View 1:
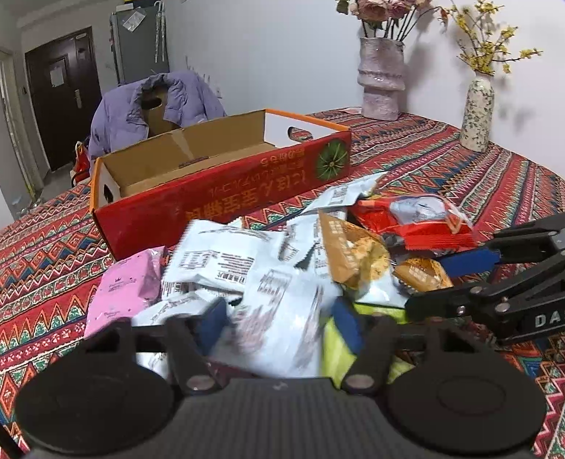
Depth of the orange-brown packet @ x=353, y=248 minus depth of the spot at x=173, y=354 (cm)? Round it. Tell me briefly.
Approximately 10 cm.
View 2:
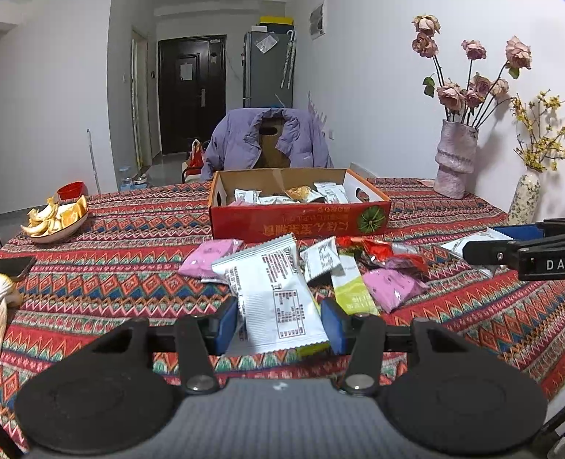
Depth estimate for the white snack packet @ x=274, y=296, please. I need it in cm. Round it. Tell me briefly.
I'd say 15 cm.
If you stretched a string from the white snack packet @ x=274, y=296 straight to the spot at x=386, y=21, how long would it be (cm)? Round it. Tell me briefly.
About 156 cm.
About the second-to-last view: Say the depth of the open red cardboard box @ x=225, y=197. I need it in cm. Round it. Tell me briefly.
Estimated at 28 cm.
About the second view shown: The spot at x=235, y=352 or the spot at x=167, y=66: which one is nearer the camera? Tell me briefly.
The spot at x=235, y=352 is nearer the lens.
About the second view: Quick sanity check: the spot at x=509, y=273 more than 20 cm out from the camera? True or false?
true
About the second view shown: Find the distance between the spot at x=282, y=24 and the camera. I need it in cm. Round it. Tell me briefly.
It's about 256 cm away.
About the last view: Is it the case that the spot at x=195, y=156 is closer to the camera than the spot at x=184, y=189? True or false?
false
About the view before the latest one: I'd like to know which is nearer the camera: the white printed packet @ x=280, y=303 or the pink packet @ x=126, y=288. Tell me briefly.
I'd say the white printed packet.
